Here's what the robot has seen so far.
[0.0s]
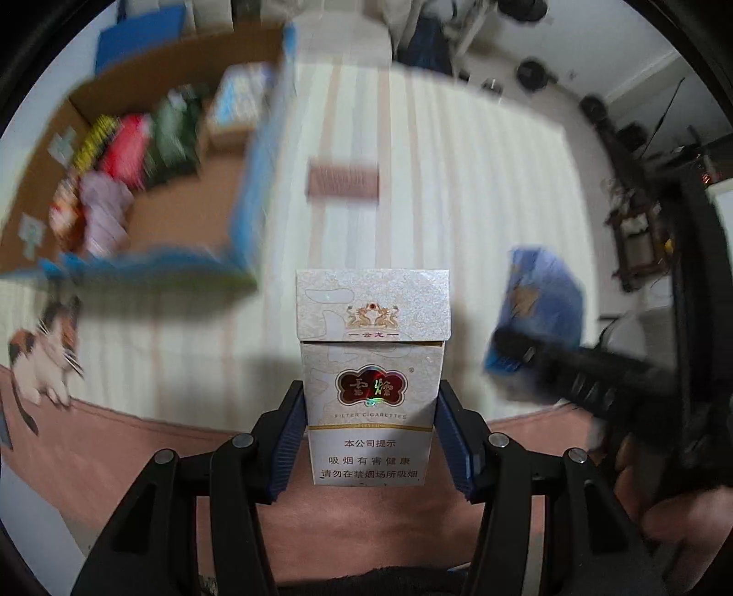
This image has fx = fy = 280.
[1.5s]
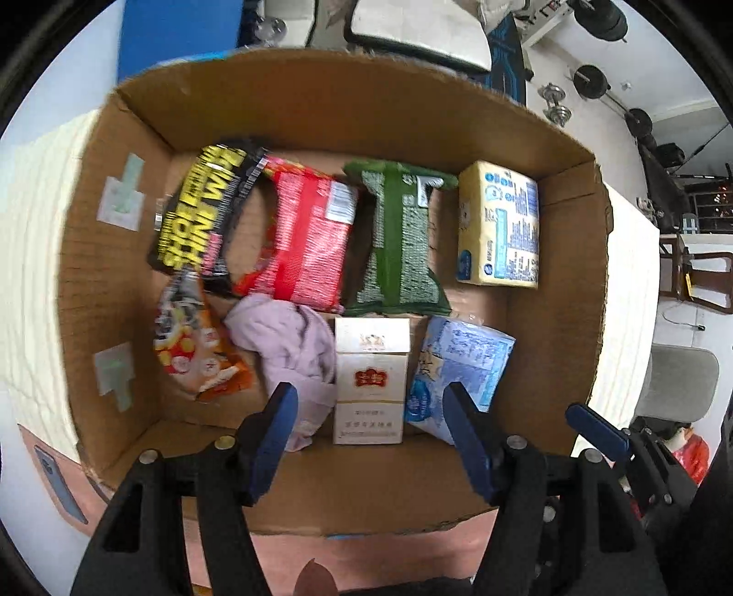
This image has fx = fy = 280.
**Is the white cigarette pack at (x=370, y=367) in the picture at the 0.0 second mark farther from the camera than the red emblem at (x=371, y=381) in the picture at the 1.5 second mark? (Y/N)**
N

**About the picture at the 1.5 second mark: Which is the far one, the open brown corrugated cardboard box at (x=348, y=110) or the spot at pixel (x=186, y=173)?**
spot at pixel (x=186, y=173)

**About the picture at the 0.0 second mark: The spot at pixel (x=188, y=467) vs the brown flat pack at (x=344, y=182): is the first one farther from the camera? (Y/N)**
N

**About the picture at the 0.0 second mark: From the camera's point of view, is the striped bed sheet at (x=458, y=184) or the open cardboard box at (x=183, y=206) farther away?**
striped bed sheet

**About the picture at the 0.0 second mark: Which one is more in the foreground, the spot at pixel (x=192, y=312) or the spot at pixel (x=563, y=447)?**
spot at pixel (x=192, y=312)

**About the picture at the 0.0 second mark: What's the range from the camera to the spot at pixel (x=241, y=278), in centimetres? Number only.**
22.8

